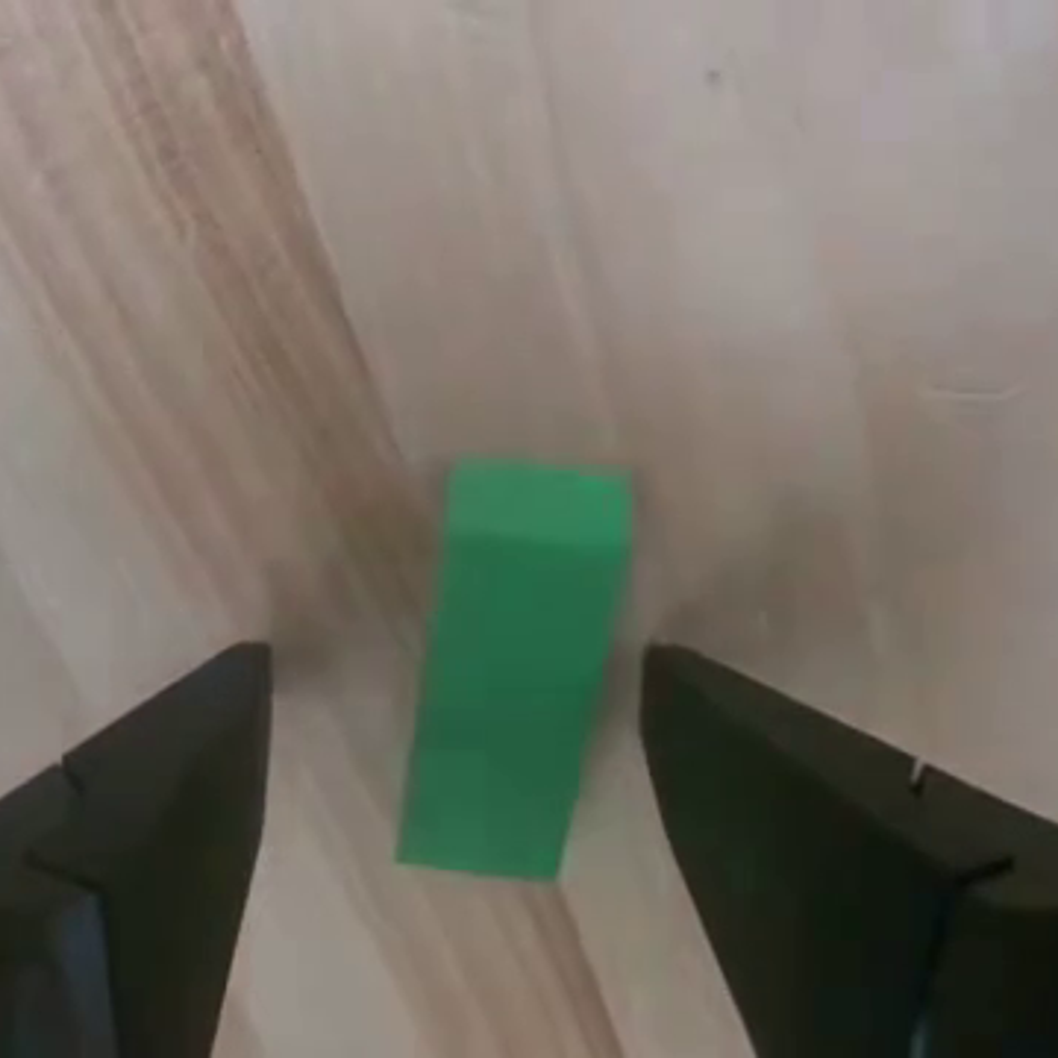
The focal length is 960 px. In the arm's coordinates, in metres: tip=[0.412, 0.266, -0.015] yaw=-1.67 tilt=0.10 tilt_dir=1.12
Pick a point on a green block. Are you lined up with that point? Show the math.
Green block: at (539, 527)
Going straight down, the gripper lands at: (480, 687)
Gap right in the picture ≈ 0.004 m
Gap up in the picture ≈ 0.024 m
Picture right, in the arm's axes = (cos(yaw), sin(yaw)) = (cos(-1.67), sin(-1.67)) = (-0.099, -0.995)
Picture up, in the arm's axes = (-sin(yaw), cos(yaw)) = (0.995, -0.099)
Move = gap right × picture right + gap up × picture up = 0.004 × (-0.099, -0.995) + 0.024 × (0.995, -0.099) = (0.023, -0.006) m
Goal = tip + move = (0.412, 0.266) + (0.023, -0.006) = (0.435, 0.260) m
Distance to move = √(0.023² + (-0.006)²) = 0.024 m
Lined up (within 0.02 m)? 0.024 ≥ 0.02, so no
